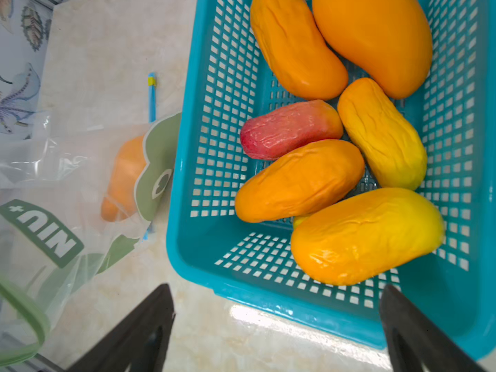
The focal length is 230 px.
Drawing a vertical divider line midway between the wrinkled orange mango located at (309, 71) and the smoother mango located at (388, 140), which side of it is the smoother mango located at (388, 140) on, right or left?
right
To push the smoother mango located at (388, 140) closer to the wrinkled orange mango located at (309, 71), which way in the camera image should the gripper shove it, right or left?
left
